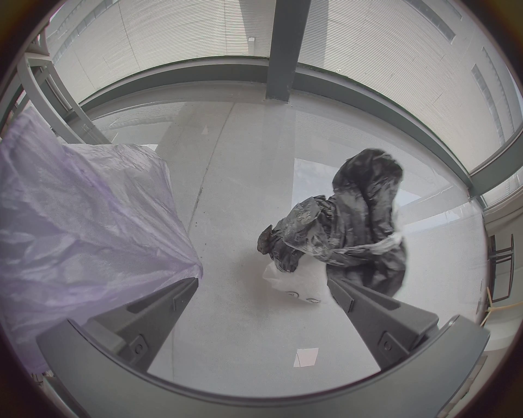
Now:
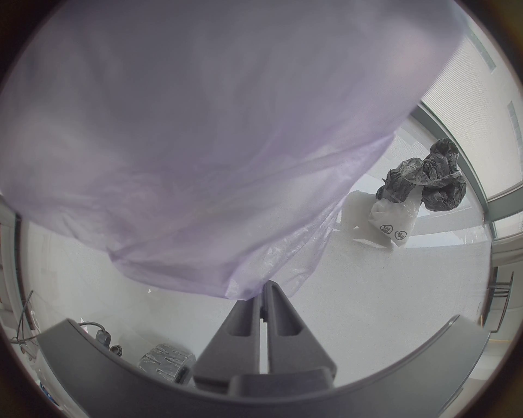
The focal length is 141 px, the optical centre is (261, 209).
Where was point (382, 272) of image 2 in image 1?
[301, 336]
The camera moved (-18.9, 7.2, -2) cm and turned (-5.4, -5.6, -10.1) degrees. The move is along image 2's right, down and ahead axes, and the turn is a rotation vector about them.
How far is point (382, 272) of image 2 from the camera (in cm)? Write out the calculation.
Same point in image 1: (301, 336)
Lens distortion: too large to triangulate
Depth by eye ≈ 20.8 cm
